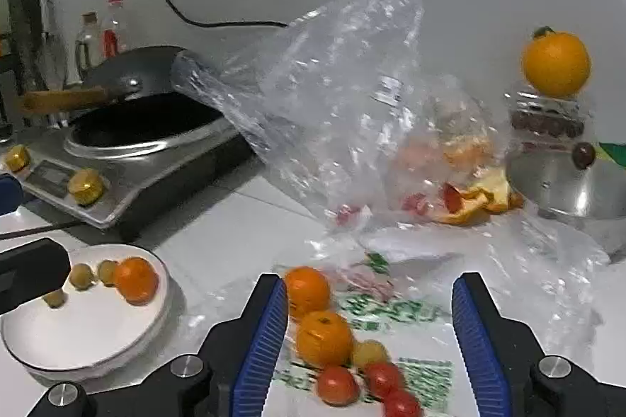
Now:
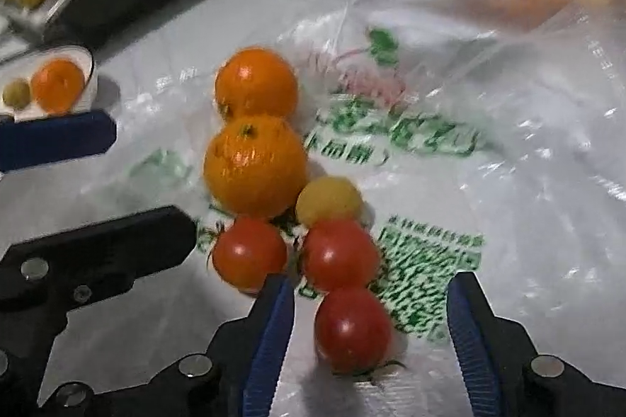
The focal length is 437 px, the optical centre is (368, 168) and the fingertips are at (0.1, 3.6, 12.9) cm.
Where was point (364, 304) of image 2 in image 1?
[402, 398]
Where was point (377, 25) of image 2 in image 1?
[373, 249]
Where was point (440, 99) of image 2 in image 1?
[414, 291]
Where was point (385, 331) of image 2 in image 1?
[419, 405]
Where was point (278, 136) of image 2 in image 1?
[339, 322]
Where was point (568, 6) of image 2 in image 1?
[484, 215]
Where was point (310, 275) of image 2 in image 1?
[371, 389]
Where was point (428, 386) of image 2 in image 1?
out of view
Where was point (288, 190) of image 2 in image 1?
[346, 350]
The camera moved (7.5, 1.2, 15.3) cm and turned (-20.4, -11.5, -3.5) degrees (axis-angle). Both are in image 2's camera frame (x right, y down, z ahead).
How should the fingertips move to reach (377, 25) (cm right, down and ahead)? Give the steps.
In image 1: (373, 249)
Lens distortion: small
Corrected for the turn = (373, 249) rotated by (20.4, 11.5, 3.5) degrees = (463, 94)
Parallax in x = 463 - 377 = 86 px
Pixels from centre = 463 - 368 = 95 px
Depth = (focal length * move right - pixels from centre * move ahead) / parallax = (437 * 7.5 - 95 * 15.3) / 86 = (3277.5 - 1453.5) / 86 = 1824 / 86 = 21.2 cm
Right of the camera ≈ 0.5 cm
Down from the camera ≈ -7.2 cm
From the fingertips = (right, down, depth) - fingertips = (0.5, -7.2, 21.2) - (0.1, 3.6, 12.9) = (0.4, -10.8, 8.3) cm
Between the fingers? no
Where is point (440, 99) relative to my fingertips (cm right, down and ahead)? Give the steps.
In image 1: (414, 291)
Lens distortion: small
Corrected for the turn = (414, 291) rotated by (20.4, 11.5, 3.5) degrees = (500, 139)
Parallax in x = 500 - 440 = 60 px
Pixels from centre = 500 - 368 = 132 px
Depth = (focal length * move right - pixels from centre * move ahead) / parallax = (437 * 7.5 - 132 * 15.3) / 60 = (3277.5 - 2019.6) / 60 = 1257.9 / 60 = 21.0 cm
Right of the camera = (x - centre x) * depth / focal length = (440 - 368) * 21.0 / 437 = 3.5 cm
Down from the camera = (y - centre y) * depth / focal length = (99 - 168) * 21.0 / 437 = -3.3 cm
From the fingertips = (right, down, depth) - fingertips = (3.5, -3.3, 21.0) - (0.1, 3.6, 12.9) = (3.4, -6.9, 8.1) cm
Between the fingers? no
